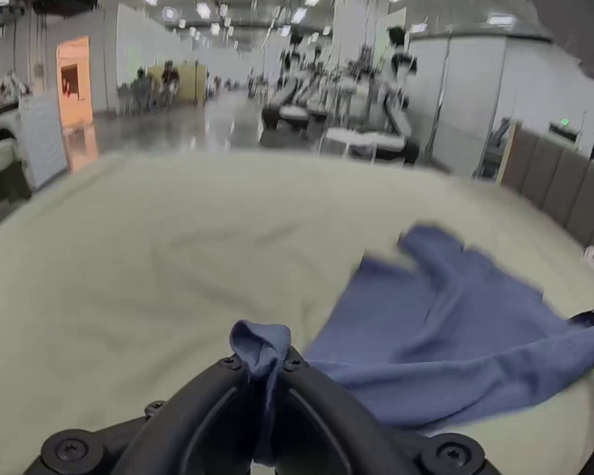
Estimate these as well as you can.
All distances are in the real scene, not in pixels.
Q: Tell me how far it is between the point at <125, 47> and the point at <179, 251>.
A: It's about 7.607 m.
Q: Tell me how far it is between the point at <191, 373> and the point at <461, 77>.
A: It's about 3.730 m.
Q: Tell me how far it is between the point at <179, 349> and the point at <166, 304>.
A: It's about 0.075 m.
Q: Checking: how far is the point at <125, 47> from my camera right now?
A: Somewhere near 4.515 m.
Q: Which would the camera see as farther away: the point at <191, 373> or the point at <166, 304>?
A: I think the point at <166, 304>.
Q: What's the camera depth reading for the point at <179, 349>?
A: It's roughly 0.254 m from the lens.
